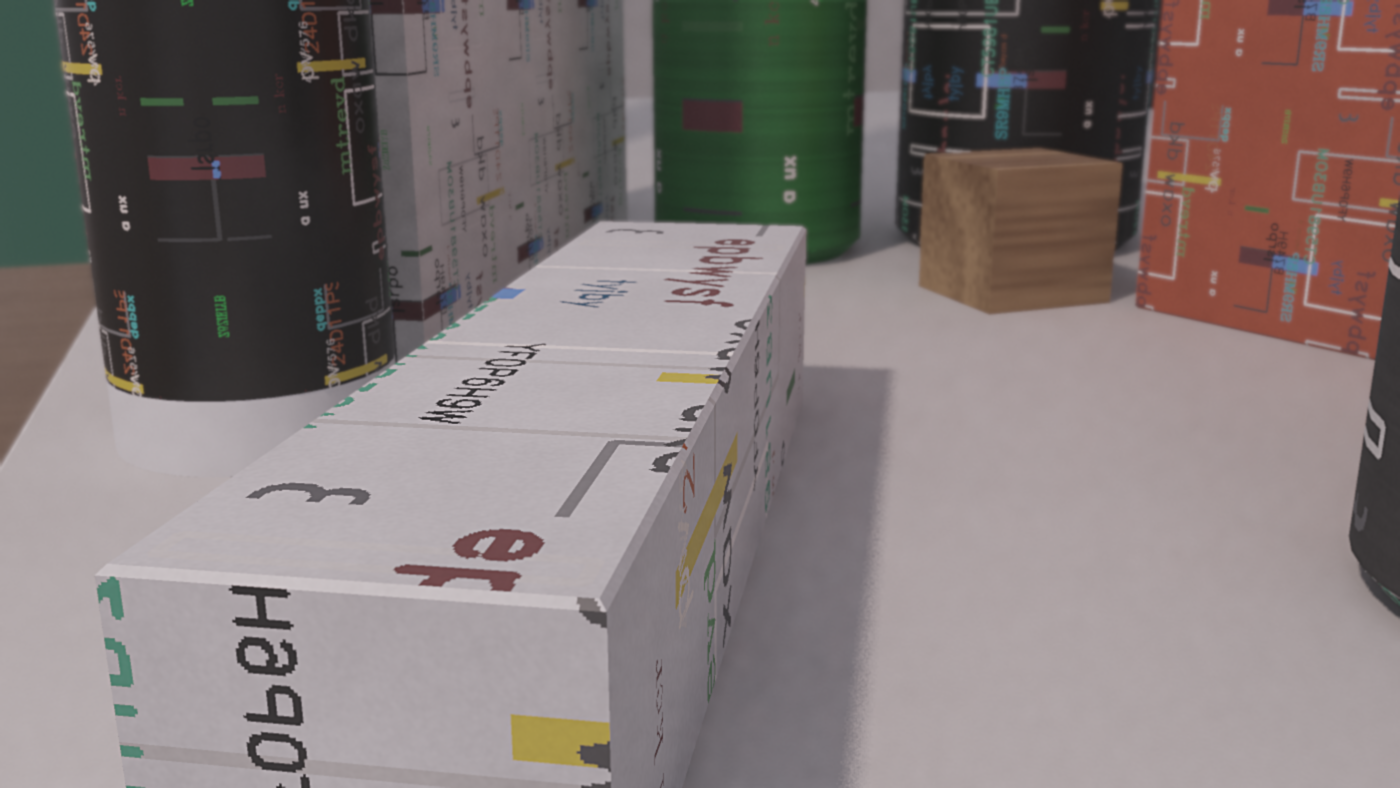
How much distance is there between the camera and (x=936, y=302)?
395mm

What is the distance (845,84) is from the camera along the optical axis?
1.424 feet

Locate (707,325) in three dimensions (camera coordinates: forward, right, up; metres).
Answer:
(0.201, 0.001, 0.010)

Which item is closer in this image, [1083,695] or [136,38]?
[1083,695]

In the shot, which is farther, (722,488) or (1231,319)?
(1231,319)

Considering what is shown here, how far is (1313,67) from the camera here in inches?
13.00

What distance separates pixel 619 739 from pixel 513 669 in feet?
0.039

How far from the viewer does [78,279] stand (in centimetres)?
413.3

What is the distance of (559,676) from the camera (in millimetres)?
112

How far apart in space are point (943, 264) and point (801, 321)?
0.129 meters

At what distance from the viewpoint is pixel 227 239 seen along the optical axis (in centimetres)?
24.1

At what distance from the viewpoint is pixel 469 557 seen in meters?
0.118

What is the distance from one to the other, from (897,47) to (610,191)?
3.566 metres

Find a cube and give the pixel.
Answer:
[1019,229]

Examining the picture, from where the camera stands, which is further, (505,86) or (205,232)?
(505,86)

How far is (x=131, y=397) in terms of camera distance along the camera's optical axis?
254 mm

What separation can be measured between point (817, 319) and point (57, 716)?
24.3 cm

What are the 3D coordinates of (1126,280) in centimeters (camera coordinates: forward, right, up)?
(42.4, 13.6, 3.6)
